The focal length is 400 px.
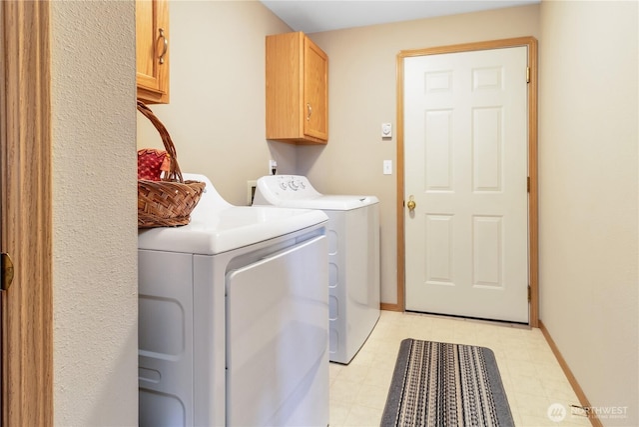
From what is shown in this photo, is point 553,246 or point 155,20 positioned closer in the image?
point 155,20

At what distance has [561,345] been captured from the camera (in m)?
2.19

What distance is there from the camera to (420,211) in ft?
9.94

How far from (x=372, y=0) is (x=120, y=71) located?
7.74 feet

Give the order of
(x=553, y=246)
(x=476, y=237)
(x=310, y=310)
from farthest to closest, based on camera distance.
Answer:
(x=476, y=237)
(x=553, y=246)
(x=310, y=310)

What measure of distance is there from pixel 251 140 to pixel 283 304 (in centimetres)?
166

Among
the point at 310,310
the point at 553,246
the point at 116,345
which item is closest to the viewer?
the point at 116,345

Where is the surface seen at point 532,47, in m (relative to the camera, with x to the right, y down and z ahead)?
(1.45, -1.13, 2.72)

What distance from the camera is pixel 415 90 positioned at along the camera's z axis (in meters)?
2.99

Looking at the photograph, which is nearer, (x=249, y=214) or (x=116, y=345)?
(x=116, y=345)

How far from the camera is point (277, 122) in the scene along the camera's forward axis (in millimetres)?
2764

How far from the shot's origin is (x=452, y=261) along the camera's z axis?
2.98 m

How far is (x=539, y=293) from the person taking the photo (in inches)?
109

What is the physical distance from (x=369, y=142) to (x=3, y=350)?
279 cm

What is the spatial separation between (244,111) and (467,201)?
1702 mm

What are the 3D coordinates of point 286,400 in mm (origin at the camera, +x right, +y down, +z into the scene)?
(-101, 565, 1209)

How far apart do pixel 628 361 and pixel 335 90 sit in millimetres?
2556

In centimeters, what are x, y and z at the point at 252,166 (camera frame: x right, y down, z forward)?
(-44, -31, 262)

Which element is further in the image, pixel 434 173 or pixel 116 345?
pixel 434 173

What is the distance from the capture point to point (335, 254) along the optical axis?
7.27 ft

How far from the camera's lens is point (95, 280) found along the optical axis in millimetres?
705

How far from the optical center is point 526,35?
9.02 feet

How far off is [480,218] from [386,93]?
46.1 inches
